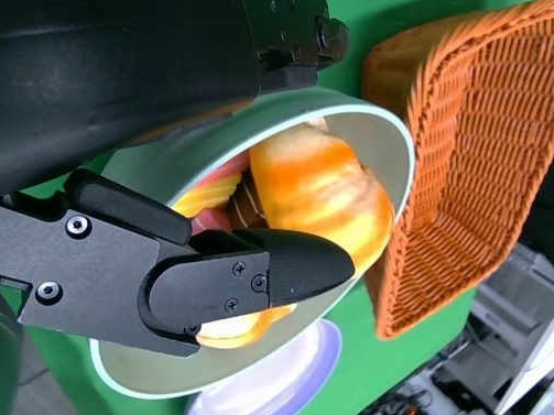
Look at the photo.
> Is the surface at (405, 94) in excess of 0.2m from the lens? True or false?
True
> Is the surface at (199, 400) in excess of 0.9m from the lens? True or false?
False
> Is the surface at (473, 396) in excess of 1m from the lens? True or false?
True
